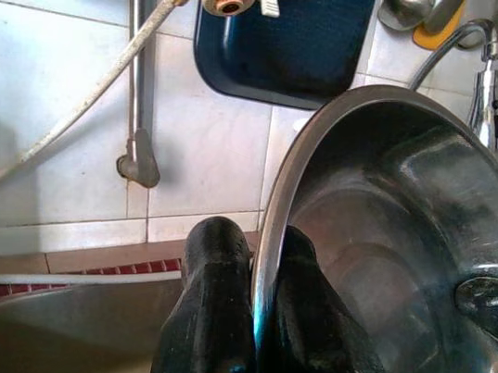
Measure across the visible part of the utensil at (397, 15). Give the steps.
Physical size ≈ 8.4 cm
Opposite edges: (377, 15), (428, 15)
Apparent size = 428 - 377 = 51 px
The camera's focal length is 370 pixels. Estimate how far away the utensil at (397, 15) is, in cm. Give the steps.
Depth = focal length · physical size / apparent size = 370 · 8.4 / 51 = 60.9 cm
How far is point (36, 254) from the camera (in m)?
0.442
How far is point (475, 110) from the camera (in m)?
0.539
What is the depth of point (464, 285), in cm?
17.6
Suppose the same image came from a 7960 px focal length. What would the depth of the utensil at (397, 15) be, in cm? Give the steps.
Depth = focal length · physical size / apparent size = 7960 · 8.4 / 51 = 1311.1 cm
